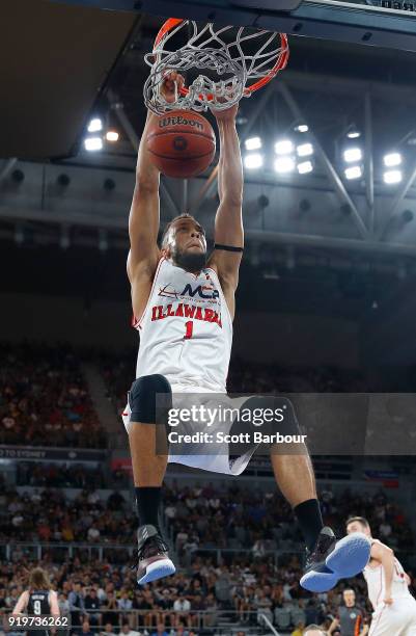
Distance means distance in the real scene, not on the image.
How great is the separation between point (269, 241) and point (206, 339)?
14054mm

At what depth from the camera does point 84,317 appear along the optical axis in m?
29.1

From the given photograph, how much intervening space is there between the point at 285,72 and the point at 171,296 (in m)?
15.1

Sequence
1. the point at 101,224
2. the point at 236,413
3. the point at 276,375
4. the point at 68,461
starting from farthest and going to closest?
the point at 276,375
the point at 68,461
the point at 101,224
the point at 236,413

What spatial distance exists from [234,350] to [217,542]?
31.0 ft

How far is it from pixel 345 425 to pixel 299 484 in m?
5.50

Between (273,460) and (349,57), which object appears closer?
(273,460)

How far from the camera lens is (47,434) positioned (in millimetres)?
23188

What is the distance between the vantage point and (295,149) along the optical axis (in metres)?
20.6

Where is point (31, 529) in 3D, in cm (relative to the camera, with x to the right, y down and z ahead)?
(-364, 436, 1988)

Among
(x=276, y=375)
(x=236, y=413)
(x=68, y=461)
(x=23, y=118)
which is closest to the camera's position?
(x=236, y=413)

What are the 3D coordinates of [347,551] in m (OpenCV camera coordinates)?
(0.74, 1.24, 5.11)

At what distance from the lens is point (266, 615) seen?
16719mm

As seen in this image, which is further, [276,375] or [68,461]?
[276,375]

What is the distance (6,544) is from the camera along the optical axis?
60.7 feet

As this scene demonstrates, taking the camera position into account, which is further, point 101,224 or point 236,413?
point 101,224

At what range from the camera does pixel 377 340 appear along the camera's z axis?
96.2ft

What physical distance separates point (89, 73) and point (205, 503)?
11.7m

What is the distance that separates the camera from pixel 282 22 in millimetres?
5453

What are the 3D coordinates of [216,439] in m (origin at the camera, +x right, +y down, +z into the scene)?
(0.05, 0.69, 5.48)

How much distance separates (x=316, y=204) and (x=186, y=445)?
15061 mm

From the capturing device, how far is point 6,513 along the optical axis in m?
20.3

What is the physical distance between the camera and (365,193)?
1981 centimetres
